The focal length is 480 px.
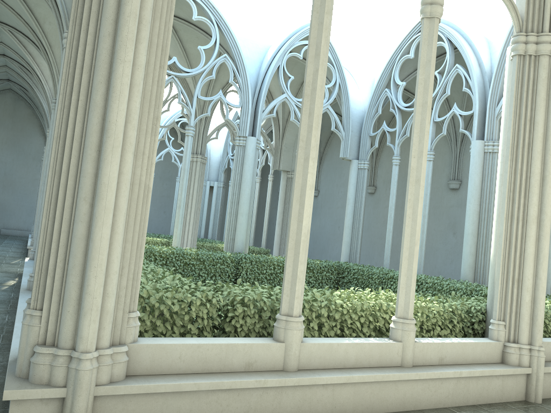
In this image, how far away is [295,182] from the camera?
13.6 feet

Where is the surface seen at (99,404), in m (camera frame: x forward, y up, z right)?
(3.18, -1.32, -1.17)

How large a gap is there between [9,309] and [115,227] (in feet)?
15.7

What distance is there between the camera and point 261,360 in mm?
3890

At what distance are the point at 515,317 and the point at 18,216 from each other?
26.4 metres

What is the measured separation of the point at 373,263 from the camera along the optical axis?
2017cm

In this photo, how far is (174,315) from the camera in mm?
4046

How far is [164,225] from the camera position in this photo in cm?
2939

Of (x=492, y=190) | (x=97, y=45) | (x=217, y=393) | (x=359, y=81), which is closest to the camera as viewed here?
(x=97, y=45)

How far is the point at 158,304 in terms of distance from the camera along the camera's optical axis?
12.9 feet

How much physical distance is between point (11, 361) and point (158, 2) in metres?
2.82

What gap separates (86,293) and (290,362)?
1.77 meters

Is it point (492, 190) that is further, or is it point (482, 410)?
point (492, 190)

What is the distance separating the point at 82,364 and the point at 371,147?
1892cm

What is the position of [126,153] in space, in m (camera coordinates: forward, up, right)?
(3.29, 0.37, -1.03)

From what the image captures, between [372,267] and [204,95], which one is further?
[204,95]

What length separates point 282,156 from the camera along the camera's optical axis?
1862 centimetres

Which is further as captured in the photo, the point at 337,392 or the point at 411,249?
the point at 411,249

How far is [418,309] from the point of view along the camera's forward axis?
523cm

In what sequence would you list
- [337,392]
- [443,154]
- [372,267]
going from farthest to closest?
[443,154] > [372,267] > [337,392]

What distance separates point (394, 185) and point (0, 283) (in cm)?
977

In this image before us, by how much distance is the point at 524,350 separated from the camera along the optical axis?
5146 mm

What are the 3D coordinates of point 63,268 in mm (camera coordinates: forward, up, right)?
(3197, -413, -1422)
